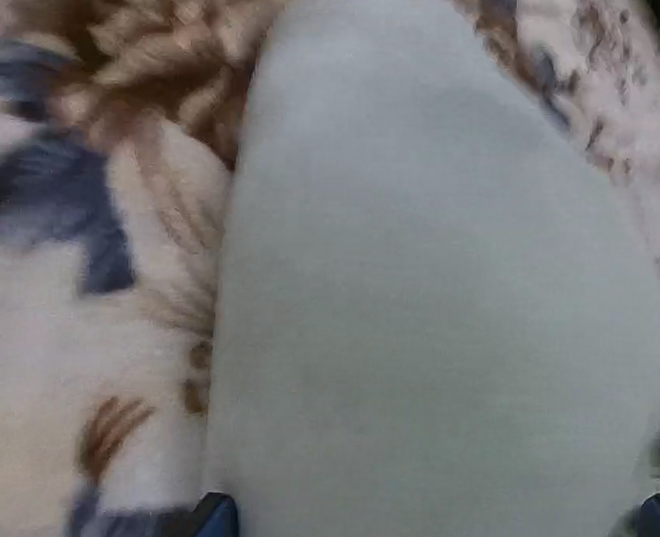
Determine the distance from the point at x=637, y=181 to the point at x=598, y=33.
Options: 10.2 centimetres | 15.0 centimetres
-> 15.0 centimetres
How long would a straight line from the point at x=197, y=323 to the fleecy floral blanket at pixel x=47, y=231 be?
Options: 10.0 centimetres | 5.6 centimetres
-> 5.6 centimetres
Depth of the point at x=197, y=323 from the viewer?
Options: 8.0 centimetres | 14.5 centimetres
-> 14.5 centimetres
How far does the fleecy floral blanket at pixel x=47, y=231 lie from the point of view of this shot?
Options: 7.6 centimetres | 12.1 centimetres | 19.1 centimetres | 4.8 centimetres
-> 12.1 centimetres
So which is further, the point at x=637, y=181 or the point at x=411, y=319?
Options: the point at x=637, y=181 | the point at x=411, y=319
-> the point at x=637, y=181
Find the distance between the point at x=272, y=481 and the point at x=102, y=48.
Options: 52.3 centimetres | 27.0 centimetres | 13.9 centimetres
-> 13.9 centimetres
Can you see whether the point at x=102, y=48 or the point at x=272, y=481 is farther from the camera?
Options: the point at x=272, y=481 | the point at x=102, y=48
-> the point at x=102, y=48
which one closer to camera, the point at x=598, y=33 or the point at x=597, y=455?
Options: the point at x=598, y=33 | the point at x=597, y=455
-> the point at x=597, y=455
